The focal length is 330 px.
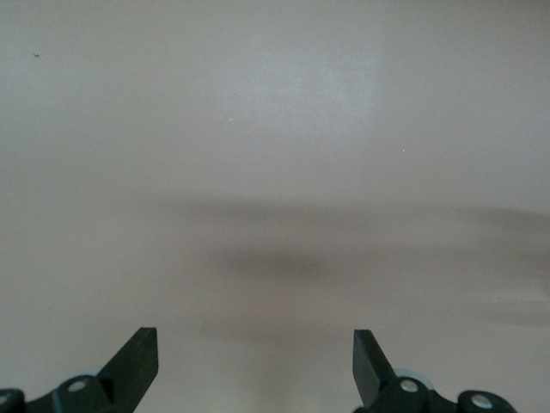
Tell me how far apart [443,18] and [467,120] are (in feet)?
0.50

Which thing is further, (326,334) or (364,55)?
(326,334)

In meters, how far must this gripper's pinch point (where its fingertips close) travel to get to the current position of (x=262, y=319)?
0.45

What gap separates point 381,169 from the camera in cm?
52.8

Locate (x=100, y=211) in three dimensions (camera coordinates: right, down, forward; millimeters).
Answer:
(-297, 2, 556)

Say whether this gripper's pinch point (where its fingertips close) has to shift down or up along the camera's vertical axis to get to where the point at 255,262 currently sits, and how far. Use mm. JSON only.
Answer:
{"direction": "down", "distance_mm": 27}

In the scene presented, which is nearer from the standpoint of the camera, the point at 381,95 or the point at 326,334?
the point at 381,95

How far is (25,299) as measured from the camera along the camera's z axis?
1.951ft

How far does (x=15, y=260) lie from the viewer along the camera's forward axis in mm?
578

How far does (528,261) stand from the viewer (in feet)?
1.82

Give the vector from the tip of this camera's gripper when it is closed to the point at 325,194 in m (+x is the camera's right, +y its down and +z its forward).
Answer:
(0.087, -0.088, 0.375)

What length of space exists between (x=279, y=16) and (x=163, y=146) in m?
0.26

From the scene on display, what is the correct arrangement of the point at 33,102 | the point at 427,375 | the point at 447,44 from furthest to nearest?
the point at 427,375 → the point at 33,102 → the point at 447,44

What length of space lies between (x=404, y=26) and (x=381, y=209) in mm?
274

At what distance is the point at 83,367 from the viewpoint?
0.62m

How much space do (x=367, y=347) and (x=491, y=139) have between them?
510mm

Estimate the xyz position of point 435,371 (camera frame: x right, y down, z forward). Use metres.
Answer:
(0.288, 0.294, 0.603)

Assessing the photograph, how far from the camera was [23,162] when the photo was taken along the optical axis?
541 mm

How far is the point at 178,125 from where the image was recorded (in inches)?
20.52

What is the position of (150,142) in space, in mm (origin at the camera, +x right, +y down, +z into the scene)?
(-202, -108, 528)

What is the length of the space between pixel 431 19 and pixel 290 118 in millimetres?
246

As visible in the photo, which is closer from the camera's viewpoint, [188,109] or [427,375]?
[188,109]

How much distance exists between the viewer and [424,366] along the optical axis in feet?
1.98

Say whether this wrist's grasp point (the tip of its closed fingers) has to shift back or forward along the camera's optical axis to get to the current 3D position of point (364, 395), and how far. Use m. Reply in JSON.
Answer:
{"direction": "back", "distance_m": 0.031}

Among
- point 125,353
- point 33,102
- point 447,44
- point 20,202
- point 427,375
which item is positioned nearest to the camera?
point 125,353

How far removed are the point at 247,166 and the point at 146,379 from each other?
1.376 feet

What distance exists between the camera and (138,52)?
499 mm
